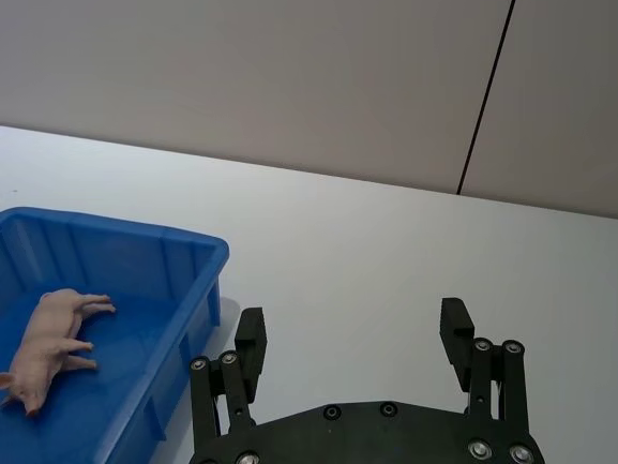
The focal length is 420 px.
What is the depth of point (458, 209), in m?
0.525
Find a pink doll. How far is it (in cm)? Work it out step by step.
Pixel: (48, 347)
Endpoints: (26, 412), (88, 294)
Span in the image = √((88 - 26)² + (412 - 294)²) = 133 px
True span ≈ 8.5 cm
Distance from the camera = focal length · true span / span in the image = 420 · 8.5 / 133 = 26.8 cm
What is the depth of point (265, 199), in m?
0.502
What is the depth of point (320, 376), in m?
0.317
